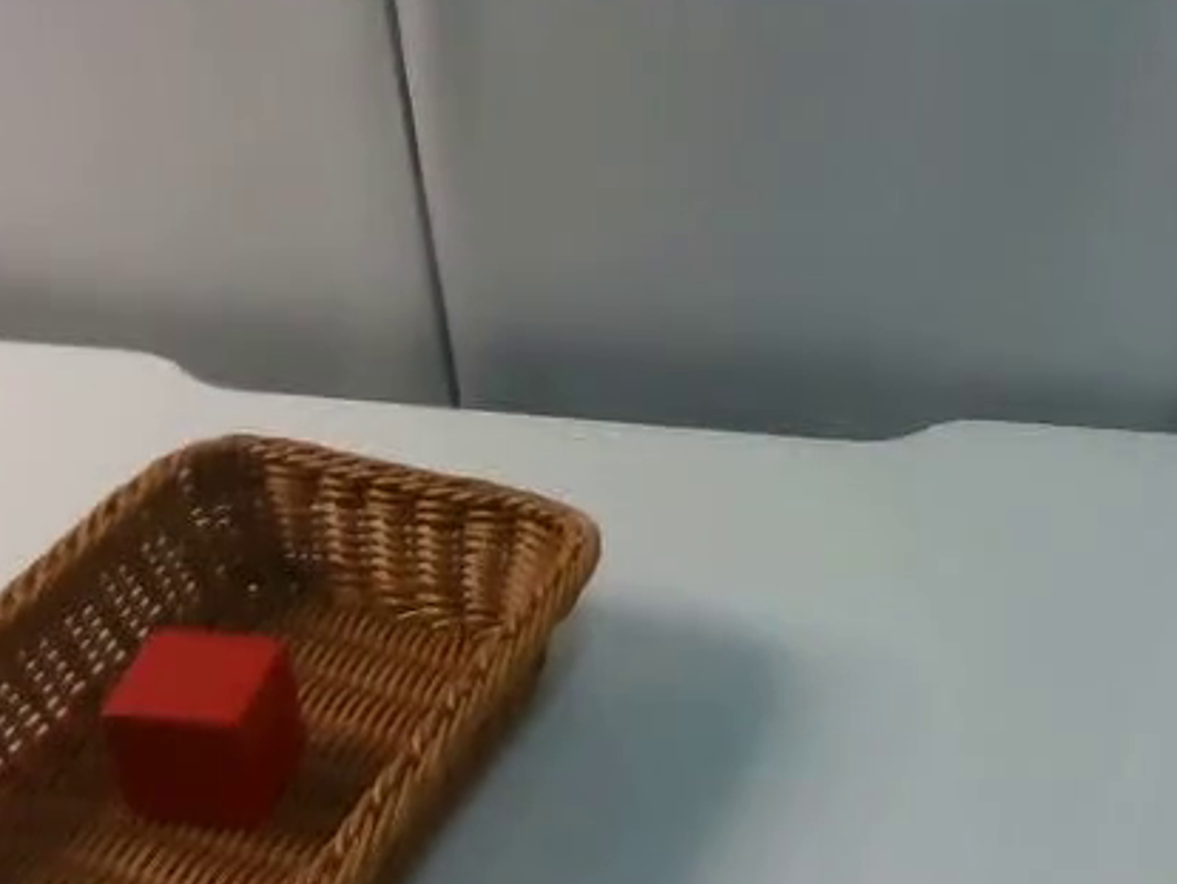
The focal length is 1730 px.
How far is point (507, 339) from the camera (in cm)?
92.7
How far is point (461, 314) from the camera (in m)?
0.921
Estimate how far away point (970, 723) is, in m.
0.694
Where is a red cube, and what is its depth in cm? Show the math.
Location: (200, 714)
Opposite edges: (102, 718), (303, 737)
Span in pixels = √((303 - 102)² + (737 - 718)²) = 202 px
Actual span ≈ 7.2 cm
Depth = focal length · actual span / span in pixels = 1730 · 7.2 / 202 = 61.7 cm
